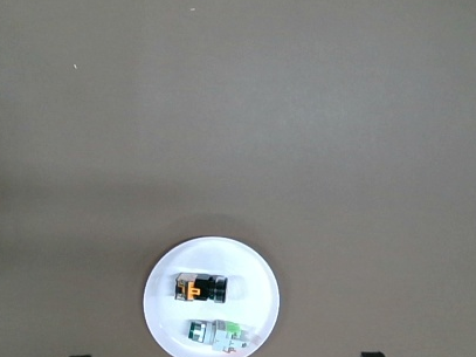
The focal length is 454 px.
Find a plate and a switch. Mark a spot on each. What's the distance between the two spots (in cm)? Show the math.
Plate: at (165, 328), depth ≈ 61.9 cm
Switch: at (201, 289), depth ≈ 59.0 cm
Gap in the image plane ≈ 8.0 cm
Depth gap = 61.9 − 59.0 = 2.9 cm
Total distance = √(gap in the image plane² + depth gap²) = √(8.0² + 2.9²) = 8.5 cm
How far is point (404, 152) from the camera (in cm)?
63.1
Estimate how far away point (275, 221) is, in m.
0.626
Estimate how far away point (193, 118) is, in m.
0.597
